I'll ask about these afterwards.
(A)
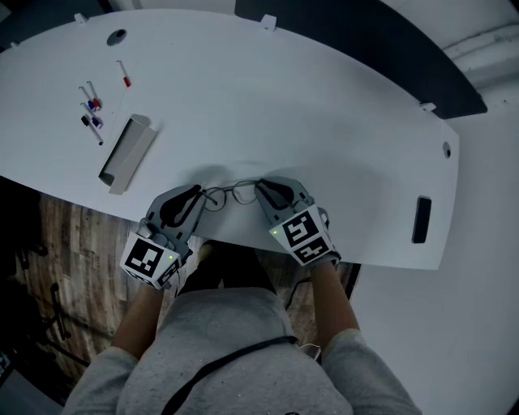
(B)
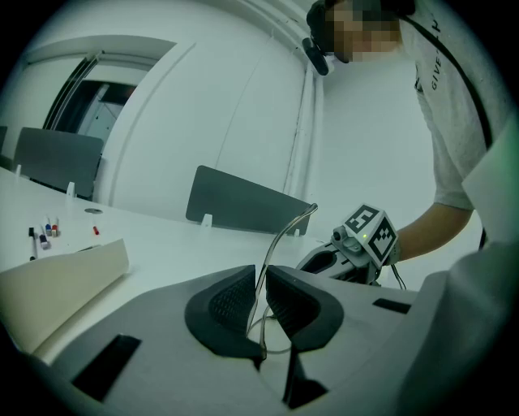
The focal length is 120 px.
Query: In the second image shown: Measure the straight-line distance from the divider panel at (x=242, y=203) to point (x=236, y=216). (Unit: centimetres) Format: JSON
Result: {"value_cm": 7.6}
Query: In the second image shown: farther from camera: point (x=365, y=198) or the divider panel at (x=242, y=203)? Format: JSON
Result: {"value": "point (x=365, y=198)"}
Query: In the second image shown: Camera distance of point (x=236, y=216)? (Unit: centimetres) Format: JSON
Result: {"value_cm": 59.5}
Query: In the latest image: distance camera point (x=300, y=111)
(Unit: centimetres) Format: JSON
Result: {"value_cm": 94.4}
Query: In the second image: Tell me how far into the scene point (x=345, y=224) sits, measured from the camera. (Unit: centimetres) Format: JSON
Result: {"value_cm": 20.6}
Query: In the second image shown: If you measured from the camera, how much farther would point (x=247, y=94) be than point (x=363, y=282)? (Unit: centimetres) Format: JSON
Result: {"value_cm": 51.5}
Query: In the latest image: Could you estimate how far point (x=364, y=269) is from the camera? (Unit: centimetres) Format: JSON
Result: {"value_cm": 14.8}
